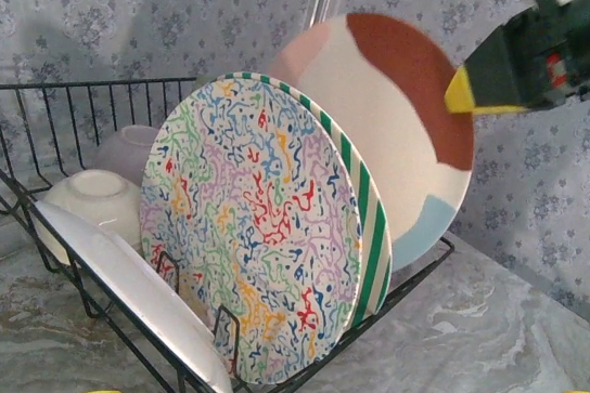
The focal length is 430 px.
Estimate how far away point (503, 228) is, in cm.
77.2
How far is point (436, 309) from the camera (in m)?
0.573
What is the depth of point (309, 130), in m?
0.301
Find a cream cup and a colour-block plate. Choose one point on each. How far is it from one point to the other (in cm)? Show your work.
Cream cup: at (91, 195), depth ≈ 40.0 cm
Colour-block plate: at (394, 138), depth ≈ 39.4 cm
Gap in the image plane ≈ 29.0 cm
Depth gap = 40.0 − 39.4 = 0.6 cm
Straight-line distance = √(gap in the image plane² + depth gap²) = √(29.0² + 0.6²) = 29.0 cm
